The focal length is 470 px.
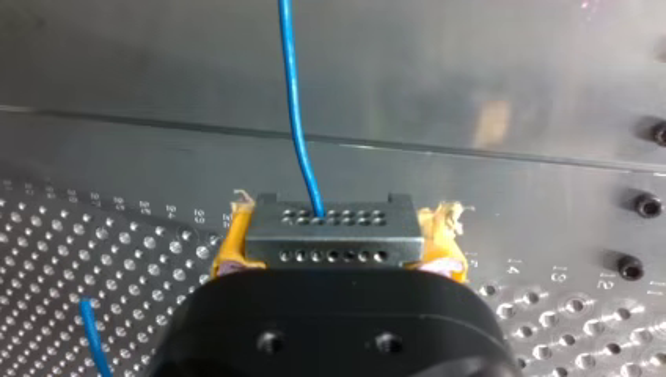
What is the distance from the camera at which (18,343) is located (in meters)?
0.408

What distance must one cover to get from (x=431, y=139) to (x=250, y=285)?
15.6 cm

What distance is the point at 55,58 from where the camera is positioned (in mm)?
285

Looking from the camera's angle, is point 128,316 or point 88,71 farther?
point 128,316

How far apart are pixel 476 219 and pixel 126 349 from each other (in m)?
0.280

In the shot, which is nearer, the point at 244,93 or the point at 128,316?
the point at 244,93

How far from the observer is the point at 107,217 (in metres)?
0.316

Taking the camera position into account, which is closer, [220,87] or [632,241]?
[632,241]

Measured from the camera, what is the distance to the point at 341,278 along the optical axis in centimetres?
8.7

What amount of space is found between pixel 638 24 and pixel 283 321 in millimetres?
182

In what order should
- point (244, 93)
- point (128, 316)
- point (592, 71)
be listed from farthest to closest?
point (128, 316) > point (244, 93) > point (592, 71)

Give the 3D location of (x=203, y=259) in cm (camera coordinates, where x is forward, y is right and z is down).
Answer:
(29.9, -8.3, 3.7)

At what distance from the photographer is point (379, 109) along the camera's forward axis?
8.87 inches

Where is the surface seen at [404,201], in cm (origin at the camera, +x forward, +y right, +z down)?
(12.5, 1.8, 0.0)

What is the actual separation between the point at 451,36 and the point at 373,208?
0.117 m

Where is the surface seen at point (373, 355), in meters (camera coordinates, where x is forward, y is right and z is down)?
(0.070, 0.006, 0.023)

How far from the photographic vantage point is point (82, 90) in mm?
287

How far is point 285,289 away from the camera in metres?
0.083

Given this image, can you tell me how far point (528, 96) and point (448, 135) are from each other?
0.121ft

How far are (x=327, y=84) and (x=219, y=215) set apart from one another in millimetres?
107

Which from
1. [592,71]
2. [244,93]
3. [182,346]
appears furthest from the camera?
[244,93]

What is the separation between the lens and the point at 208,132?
265mm

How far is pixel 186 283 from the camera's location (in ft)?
1.022
